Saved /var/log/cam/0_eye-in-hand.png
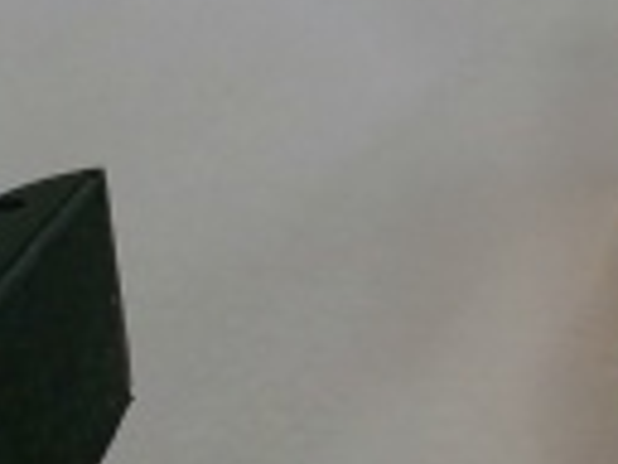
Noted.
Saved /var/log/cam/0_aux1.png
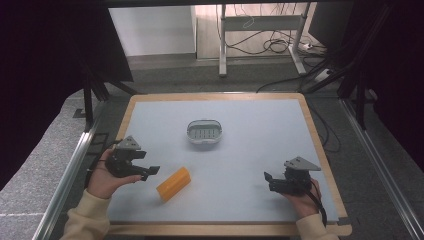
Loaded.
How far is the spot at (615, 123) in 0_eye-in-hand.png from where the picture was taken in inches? Roughly 9.3 in.
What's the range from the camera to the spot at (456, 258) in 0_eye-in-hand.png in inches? Roughly 8.9 in.
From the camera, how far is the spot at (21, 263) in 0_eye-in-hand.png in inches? Roughly 3.5 in.
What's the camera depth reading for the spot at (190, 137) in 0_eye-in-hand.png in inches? Roughly 9.4 in.
